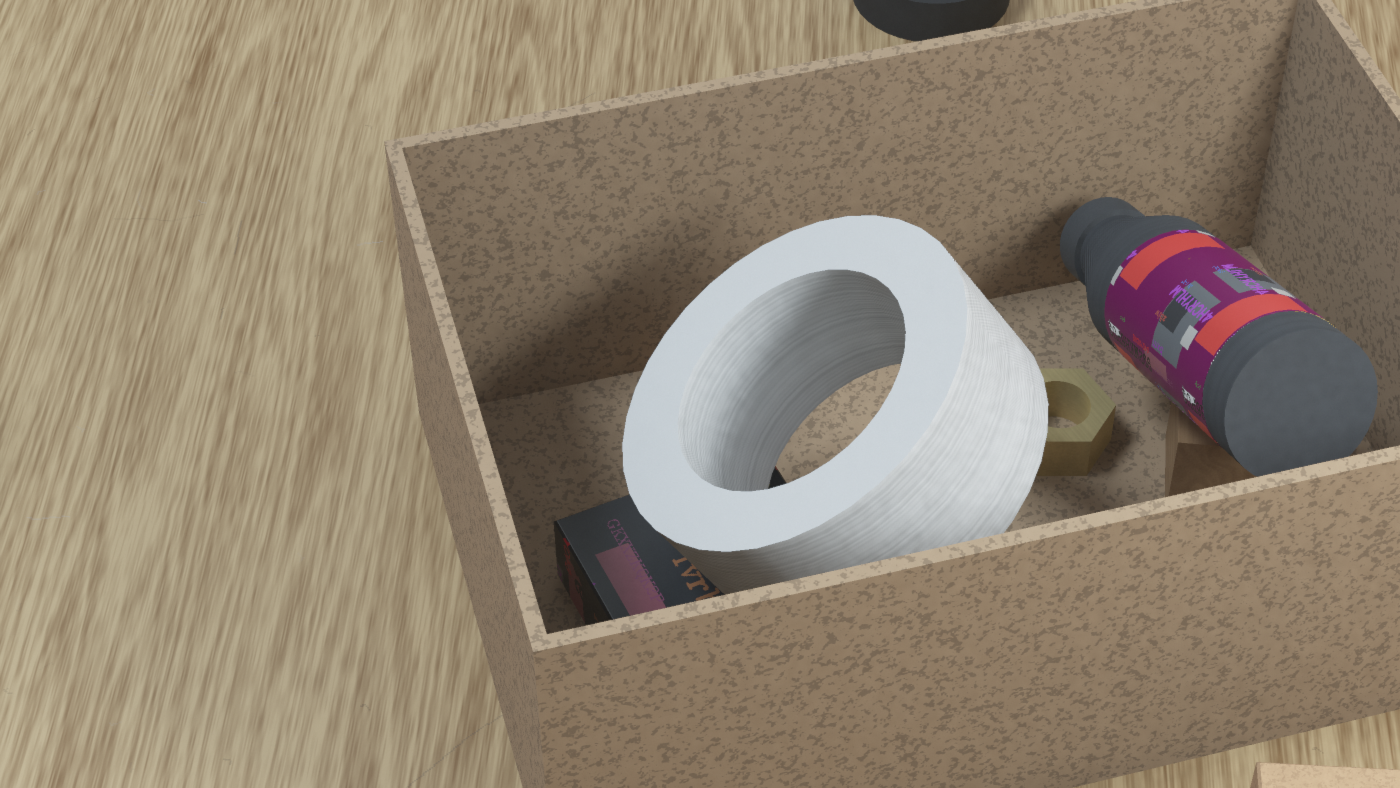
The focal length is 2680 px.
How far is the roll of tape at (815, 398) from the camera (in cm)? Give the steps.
Actual span ≈ 12.1 cm
Edge pixels: (623, 441), (1029, 351)
Span in pixels = √((1029 − 623)² + (441 − 351)²) = 416 px
Depth = focal length × actual span / span in pixels = 2680 × 12.1 / 416 = 78.0 cm
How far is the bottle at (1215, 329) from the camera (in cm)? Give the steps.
Actual span ≈ 4.6 cm
Edge pixels: (1165, 394), (1260, 271)
Span in pixels = √((1260 − 1165)² + (394 − 271)²) = 155 px
Depth = focal length × actual span / span in pixels = 2680 × 4.6 / 155 = 79.5 cm
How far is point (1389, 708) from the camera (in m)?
0.80
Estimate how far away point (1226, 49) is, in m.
0.87
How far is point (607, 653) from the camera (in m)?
0.68
